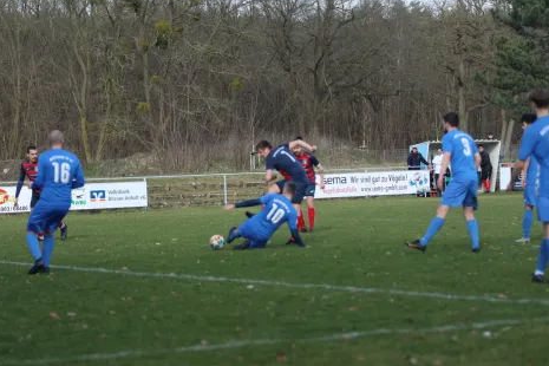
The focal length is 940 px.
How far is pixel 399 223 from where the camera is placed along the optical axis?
2066 cm

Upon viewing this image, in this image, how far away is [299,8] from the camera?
2429 inches

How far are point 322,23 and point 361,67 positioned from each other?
167 inches

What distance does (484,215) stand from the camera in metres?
22.9

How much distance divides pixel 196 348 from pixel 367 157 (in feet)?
165

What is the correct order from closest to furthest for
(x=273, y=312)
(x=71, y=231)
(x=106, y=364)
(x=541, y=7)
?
(x=106, y=364)
(x=273, y=312)
(x=71, y=231)
(x=541, y=7)

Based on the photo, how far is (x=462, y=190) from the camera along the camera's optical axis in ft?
42.0

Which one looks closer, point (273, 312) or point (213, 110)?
point (273, 312)

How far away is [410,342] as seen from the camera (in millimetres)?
6708

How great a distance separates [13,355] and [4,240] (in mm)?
13313

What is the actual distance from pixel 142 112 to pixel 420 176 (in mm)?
19584

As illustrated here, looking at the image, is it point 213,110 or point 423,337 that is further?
point 213,110

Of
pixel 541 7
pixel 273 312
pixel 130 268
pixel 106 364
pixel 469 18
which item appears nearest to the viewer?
pixel 106 364

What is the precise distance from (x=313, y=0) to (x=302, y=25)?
1.77m

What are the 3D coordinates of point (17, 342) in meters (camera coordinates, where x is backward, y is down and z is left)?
(-7.34, 1.25, 2.02)

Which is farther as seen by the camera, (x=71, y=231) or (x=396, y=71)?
(x=396, y=71)

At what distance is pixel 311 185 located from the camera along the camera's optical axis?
18.6 m

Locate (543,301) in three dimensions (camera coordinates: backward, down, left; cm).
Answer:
(-842, 106, -241)

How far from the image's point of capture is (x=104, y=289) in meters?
10.5

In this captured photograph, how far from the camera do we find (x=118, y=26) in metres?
50.8

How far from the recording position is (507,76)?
49.8 meters

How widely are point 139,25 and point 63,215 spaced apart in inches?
1596

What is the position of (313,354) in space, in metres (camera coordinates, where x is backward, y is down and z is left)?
(-6.45, 1.18, -0.27)
